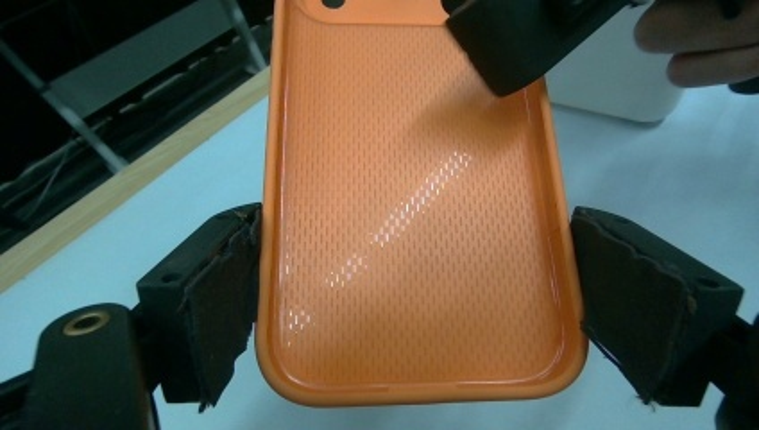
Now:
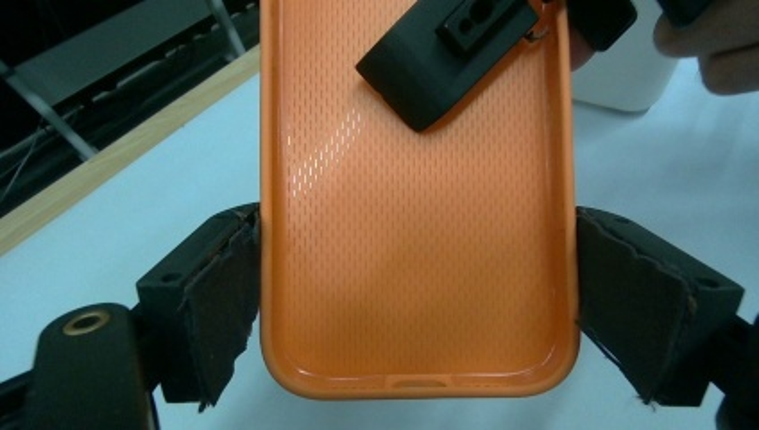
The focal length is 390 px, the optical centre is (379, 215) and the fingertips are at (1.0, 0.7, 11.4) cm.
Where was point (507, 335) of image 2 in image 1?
[513, 340]
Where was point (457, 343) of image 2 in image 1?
[462, 348]
